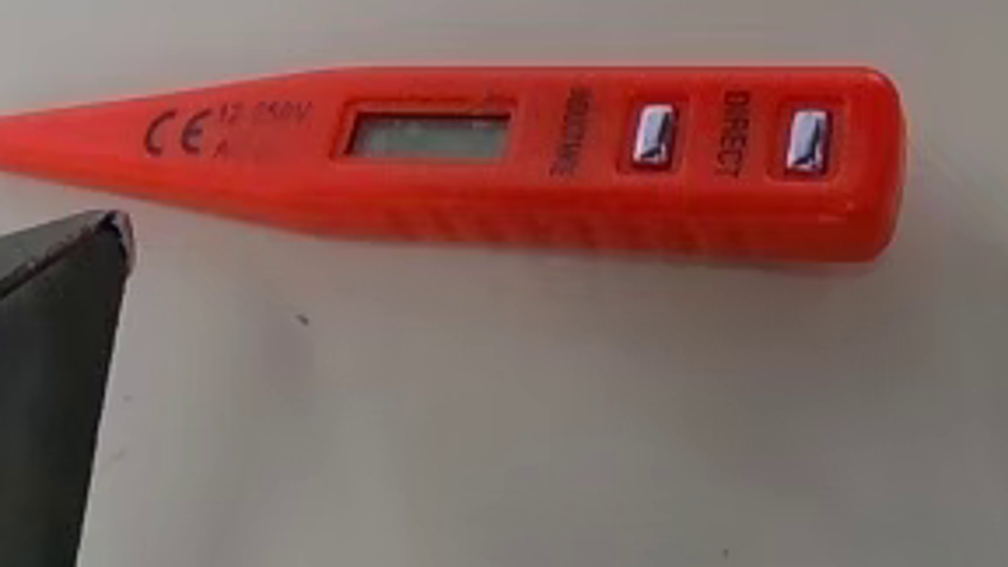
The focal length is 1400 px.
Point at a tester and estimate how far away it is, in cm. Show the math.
Pixel: (449, 155)
Edge pixels: (385, 71), (385, 236)
Span in the image = 236 - 71 = 165 px
Real span ≈ 1.6 cm
Depth = focal length * real span / span in the image = 1400 * 1.6 / 165 = 13.6 cm
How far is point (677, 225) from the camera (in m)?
0.12
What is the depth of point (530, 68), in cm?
13.3
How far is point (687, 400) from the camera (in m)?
0.12
